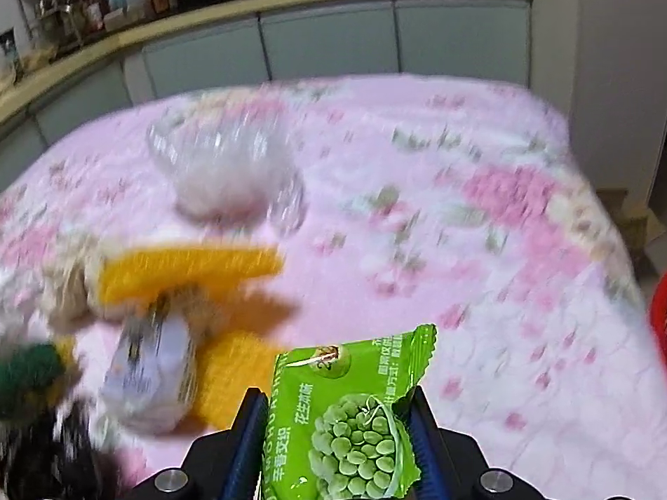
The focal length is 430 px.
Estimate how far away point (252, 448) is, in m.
0.097
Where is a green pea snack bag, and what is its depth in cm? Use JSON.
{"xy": [339, 456], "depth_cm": 9.6}
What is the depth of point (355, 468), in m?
0.094
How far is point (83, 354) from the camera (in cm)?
22.7
